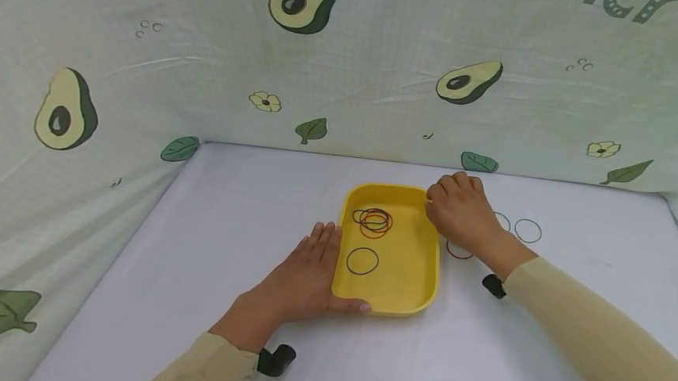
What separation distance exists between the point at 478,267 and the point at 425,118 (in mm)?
305

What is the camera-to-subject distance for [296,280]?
0.480m

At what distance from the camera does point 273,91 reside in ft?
2.123

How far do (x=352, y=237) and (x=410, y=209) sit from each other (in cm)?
12.3

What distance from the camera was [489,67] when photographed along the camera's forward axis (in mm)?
491

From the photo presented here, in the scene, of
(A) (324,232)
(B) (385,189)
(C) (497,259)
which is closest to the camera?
(C) (497,259)

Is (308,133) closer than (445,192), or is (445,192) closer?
(445,192)

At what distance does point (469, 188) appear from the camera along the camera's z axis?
516 millimetres

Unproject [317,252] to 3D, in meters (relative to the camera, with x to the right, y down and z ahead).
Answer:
(-0.030, 0.102, 0.553)

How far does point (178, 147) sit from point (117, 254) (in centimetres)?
22.8

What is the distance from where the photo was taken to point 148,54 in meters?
0.555

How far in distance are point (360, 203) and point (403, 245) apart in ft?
0.392

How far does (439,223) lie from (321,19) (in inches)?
14.27

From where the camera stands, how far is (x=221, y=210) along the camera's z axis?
2.317 ft

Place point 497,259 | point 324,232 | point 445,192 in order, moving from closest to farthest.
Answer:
1. point 497,259
2. point 445,192
3. point 324,232

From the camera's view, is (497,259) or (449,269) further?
(449,269)

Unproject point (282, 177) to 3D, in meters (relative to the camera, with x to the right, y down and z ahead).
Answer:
(-0.111, -0.030, 0.754)

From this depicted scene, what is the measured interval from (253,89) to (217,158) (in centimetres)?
20.8

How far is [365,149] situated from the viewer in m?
0.742

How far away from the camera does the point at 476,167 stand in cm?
71.6

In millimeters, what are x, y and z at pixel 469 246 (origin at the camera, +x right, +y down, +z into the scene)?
(179, 87, 478)

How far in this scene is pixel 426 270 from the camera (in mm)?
594

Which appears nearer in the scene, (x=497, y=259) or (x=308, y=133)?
(x=497, y=259)
